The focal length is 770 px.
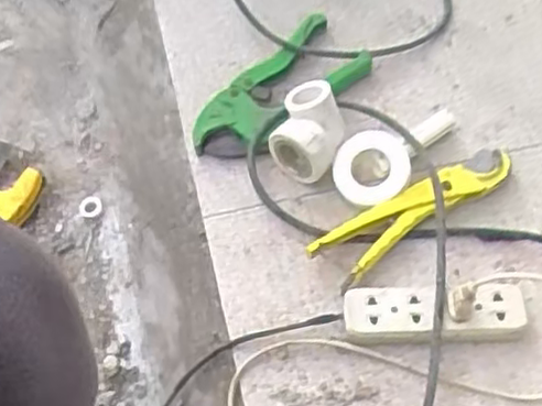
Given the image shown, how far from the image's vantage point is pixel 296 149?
671 millimetres

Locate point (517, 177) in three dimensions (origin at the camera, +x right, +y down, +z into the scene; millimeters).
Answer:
(221, -23, 682)

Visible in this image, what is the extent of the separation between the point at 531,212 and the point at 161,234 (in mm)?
332

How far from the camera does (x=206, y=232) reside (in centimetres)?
67.9

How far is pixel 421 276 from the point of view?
628 mm

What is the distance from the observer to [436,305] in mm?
596

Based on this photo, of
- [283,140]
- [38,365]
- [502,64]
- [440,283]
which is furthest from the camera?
[502,64]

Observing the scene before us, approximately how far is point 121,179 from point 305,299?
0.758 feet

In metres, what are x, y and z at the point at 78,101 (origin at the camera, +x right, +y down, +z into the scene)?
(-0.196, -0.103, 0.798)

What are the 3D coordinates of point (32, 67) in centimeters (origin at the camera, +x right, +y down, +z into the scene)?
(-25.8, -14.6, 85.0)

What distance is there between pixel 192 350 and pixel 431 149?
0.279 metres

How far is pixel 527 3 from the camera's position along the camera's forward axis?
2.563 ft

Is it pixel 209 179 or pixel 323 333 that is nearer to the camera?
pixel 323 333

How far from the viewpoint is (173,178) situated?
71.5 centimetres

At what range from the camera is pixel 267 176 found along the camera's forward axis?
693mm

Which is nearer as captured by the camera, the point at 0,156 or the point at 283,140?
the point at 283,140

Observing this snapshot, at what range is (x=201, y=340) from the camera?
63.4cm

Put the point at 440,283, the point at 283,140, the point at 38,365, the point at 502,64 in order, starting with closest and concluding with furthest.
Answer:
the point at 38,365
the point at 440,283
the point at 283,140
the point at 502,64

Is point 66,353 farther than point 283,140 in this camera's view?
No

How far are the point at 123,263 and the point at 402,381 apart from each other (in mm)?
277

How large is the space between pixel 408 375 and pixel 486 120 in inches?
10.30

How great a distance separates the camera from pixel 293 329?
24.38 inches

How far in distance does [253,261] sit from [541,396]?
0.261 m
